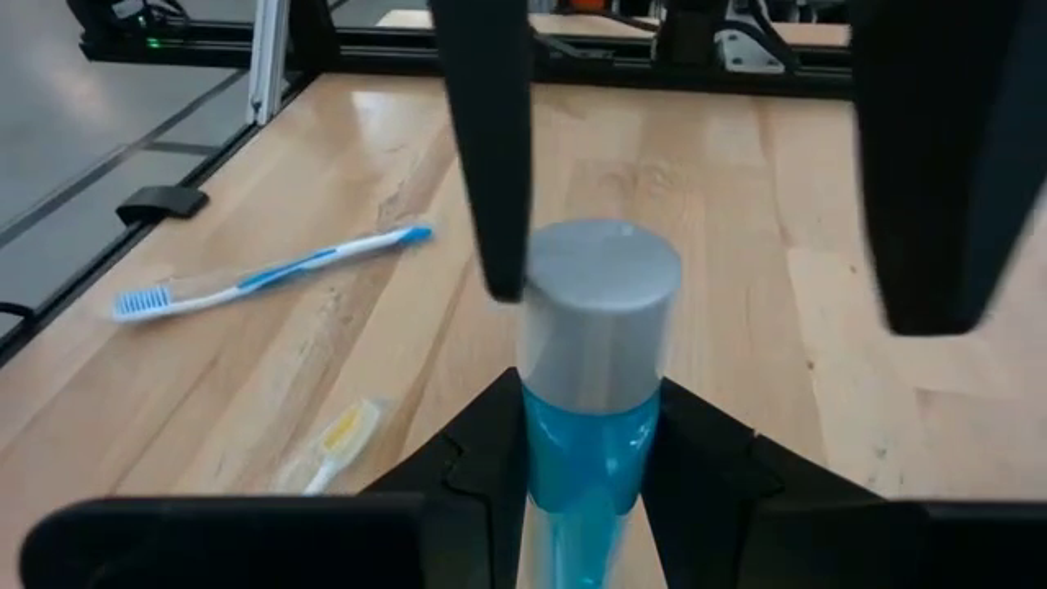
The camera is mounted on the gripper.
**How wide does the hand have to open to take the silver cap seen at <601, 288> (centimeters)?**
2 cm

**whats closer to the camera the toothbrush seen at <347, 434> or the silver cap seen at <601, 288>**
the silver cap

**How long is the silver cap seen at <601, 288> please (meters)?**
0.03 m

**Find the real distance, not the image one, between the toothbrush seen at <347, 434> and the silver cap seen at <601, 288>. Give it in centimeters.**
19 cm

